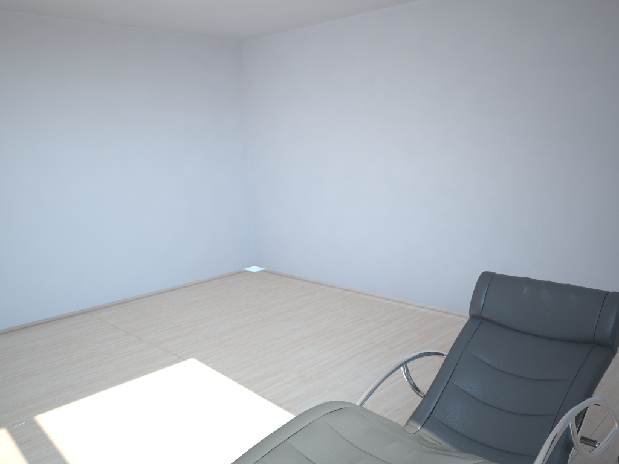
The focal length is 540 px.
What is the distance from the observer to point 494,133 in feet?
15.2

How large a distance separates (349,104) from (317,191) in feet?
3.52

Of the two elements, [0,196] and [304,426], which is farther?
[0,196]

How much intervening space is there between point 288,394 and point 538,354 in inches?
68.1

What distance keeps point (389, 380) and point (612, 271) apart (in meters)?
1.94

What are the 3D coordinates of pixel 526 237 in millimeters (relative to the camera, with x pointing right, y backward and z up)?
(1846, -4567, -44)

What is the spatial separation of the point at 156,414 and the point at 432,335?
7.85 ft

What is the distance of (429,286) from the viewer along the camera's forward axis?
5.32m

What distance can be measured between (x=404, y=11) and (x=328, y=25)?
3.15 feet

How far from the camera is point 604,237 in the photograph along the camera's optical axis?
13.6 ft

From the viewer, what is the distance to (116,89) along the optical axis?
562cm

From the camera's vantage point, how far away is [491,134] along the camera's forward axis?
4.65 meters

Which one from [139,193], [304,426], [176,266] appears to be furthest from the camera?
[176,266]

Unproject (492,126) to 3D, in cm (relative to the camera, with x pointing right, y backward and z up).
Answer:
(158, -463, 91)

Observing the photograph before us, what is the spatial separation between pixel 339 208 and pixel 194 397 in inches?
116

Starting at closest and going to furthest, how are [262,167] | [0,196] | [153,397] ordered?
[153,397] < [0,196] < [262,167]

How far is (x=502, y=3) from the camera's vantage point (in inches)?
174

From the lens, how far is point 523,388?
2496mm

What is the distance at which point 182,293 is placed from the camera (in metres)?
6.18

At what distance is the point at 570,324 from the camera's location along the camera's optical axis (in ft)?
8.53

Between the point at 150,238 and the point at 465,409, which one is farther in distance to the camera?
the point at 150,238

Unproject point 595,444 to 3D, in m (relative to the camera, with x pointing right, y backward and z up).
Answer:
(1.31, -2.46, -0.98)

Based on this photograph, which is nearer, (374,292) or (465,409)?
(465,409)
